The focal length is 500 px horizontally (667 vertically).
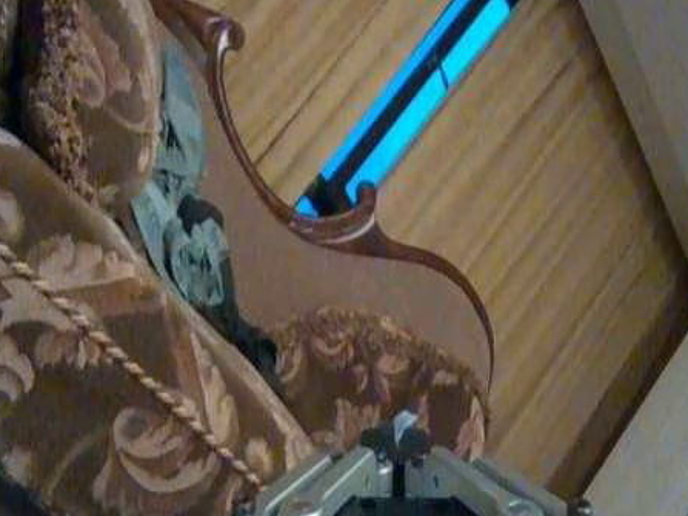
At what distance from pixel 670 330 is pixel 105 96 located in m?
3.440

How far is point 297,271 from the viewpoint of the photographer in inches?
63.94

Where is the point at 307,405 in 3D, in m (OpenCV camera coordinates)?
(-0.098, 0.296, 1.334)

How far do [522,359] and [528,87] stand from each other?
1136 millimetres

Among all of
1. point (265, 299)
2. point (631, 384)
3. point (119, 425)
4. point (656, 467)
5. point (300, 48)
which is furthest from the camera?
point (631, 384)

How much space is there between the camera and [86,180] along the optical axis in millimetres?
718

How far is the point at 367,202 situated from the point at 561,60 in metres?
1.461

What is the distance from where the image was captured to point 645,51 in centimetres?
240.0

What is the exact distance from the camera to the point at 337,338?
4.602 ft

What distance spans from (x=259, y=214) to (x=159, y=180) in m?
0.447

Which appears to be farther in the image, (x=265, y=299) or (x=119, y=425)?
(x=265, y=299)

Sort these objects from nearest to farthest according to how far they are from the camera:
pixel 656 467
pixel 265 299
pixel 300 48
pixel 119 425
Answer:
pixel 119 425, pixel 265 299, pixel 300 48, pixel 656 467

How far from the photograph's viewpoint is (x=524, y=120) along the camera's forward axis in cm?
256.8

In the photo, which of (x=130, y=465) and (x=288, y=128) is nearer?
(x=130, y=465)

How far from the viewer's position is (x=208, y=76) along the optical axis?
5.026 feet

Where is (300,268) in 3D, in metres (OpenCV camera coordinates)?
(-0.138, 0.027, 1.632)

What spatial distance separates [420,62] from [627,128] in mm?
1281

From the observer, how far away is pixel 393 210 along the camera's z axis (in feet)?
7.916

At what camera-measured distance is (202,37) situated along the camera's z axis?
1526 mm

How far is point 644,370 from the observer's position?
121.43 inches

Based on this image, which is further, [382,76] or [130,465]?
[382,76]

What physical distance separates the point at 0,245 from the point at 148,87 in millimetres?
331

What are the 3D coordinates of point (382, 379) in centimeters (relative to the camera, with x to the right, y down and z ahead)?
(11.5, 27.0, 147.2)
